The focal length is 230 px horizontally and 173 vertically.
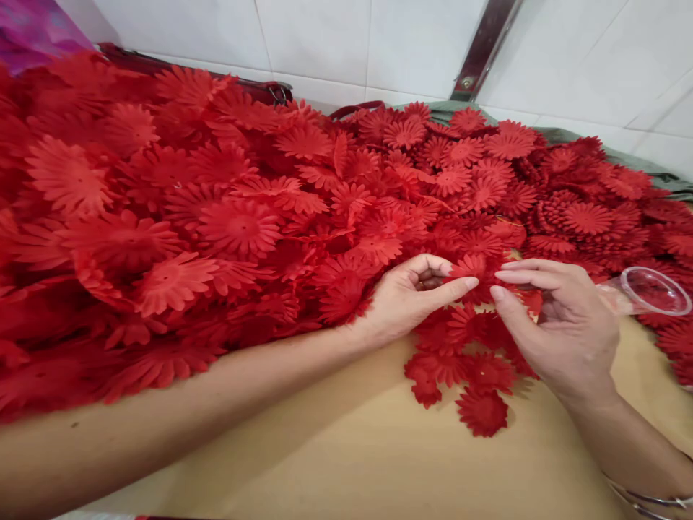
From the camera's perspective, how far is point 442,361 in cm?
19.7

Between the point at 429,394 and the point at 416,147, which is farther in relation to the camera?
the point at 416,147

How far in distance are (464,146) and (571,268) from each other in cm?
24.9

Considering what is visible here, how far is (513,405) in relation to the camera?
0.188 m

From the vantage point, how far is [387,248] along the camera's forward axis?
20.8 cm

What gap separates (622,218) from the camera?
238mm

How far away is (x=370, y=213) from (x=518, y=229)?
0.704 ft

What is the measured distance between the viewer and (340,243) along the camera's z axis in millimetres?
229

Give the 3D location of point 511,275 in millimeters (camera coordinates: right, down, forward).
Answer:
(134, 16, 164)

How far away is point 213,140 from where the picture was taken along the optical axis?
0.664 ft

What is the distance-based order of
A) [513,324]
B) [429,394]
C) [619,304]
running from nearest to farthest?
1. [513,324]
2. [429,394]
3. [619,304]

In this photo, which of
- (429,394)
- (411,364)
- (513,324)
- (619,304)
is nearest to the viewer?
(513,324)

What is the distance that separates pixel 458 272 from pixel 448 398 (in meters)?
0.157

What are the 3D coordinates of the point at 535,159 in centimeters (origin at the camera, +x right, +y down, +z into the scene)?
(28.6, -20.4, 30.3)

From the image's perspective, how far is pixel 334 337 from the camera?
0.186 meters

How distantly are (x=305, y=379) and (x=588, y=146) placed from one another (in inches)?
20.82

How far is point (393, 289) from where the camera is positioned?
19.8cm

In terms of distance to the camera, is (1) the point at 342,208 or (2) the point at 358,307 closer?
(2) the point at 358,307

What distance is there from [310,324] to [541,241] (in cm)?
31.7

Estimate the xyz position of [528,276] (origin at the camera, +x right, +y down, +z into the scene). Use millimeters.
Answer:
(141, 17, 155)

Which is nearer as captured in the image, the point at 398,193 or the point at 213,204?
the point at 213,204

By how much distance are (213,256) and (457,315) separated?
21.2cm

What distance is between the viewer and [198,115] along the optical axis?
7.87 inches
